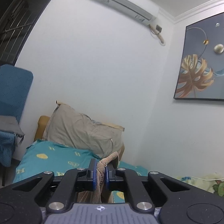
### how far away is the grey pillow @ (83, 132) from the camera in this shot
Roughly 1.2 metres

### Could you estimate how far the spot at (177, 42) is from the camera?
Roughly 1.7 metres

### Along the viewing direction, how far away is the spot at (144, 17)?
Roughly 1.6 metres

